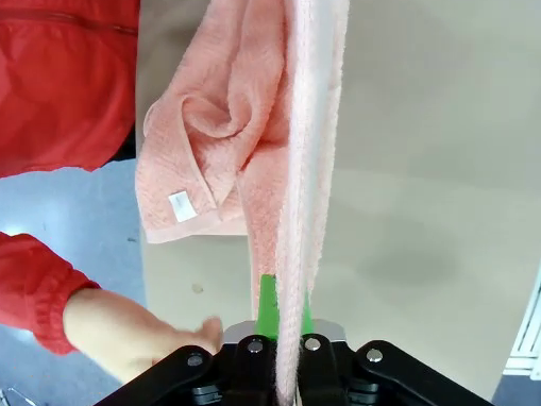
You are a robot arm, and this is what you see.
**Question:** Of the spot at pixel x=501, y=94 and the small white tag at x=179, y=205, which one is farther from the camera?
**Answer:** The small white tag at x=179, y=205.

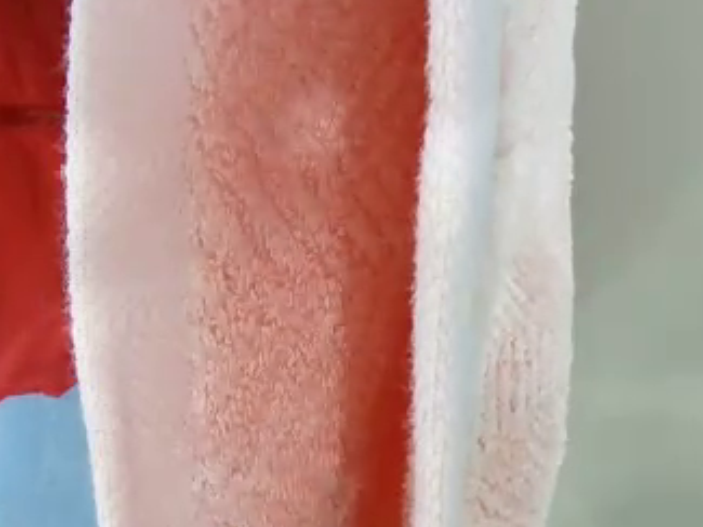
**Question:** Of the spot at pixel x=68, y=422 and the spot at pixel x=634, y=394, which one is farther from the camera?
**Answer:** The spot at pixel x=68, y=422.

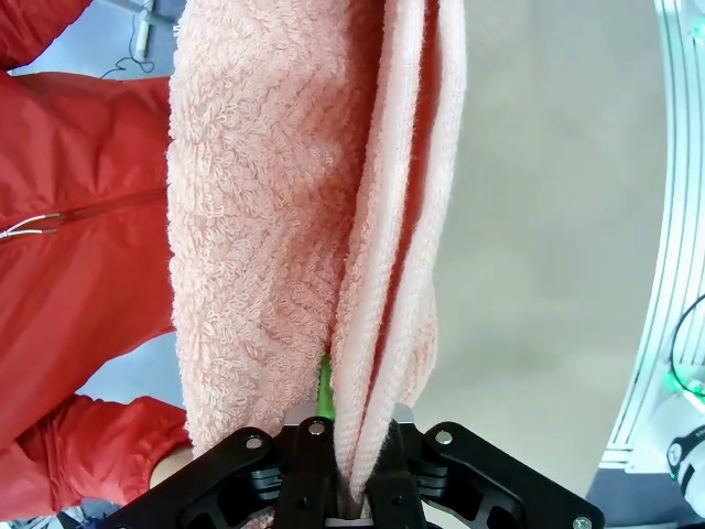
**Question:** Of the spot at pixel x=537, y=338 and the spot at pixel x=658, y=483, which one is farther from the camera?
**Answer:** The spot at pixel x=658, y=483.

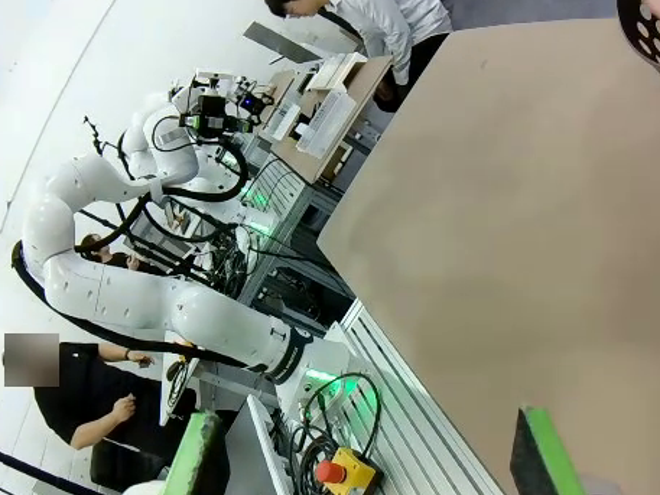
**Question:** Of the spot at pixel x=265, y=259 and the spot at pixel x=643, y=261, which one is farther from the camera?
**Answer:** The spot at pixel x=265, y=259.

